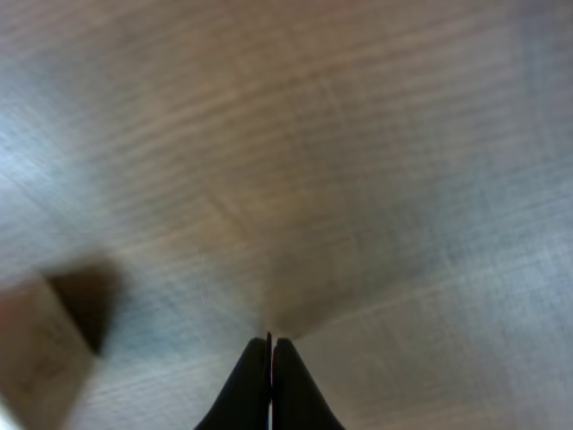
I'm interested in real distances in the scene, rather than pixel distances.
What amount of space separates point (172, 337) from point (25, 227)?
45 mm

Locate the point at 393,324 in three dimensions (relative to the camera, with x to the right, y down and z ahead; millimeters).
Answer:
(28, 29, 104)

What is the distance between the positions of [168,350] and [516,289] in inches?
3.65

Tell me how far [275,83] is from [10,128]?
0.058 meters

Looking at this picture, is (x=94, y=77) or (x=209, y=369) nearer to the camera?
(x=94, y=77)

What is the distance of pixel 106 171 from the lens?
8.5cm

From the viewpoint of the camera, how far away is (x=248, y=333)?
0.102m

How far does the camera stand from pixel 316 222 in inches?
3.64

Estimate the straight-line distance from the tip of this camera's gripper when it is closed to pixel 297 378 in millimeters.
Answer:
25

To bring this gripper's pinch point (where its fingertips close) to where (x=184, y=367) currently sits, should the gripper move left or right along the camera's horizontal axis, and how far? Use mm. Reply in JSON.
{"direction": "left", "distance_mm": 24}

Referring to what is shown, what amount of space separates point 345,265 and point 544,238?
1.96 inches

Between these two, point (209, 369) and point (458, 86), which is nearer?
point (458, 86)

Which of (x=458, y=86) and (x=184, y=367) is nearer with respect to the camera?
(x=458, y=86)

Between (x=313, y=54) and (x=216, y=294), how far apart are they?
0.199ft

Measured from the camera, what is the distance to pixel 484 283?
10.1cm

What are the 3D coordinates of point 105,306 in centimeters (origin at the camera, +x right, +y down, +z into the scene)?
(-4.6, 2.3, 9.7)

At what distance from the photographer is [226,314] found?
10.0 centimetres

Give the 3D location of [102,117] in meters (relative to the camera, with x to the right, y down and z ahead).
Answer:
(-0.040, -0.021, 0.081)

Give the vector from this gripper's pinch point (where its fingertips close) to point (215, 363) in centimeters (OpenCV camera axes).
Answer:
(-1.5, 0.6, 1.0)

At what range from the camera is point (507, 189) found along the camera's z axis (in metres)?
0.093

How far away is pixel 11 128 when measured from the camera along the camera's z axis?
81 mm

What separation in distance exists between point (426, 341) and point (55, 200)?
101 mm

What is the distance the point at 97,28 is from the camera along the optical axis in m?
0.075

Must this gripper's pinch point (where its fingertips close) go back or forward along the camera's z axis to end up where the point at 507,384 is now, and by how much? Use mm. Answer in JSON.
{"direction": "forward", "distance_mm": 18}

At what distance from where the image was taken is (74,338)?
0.318 feet
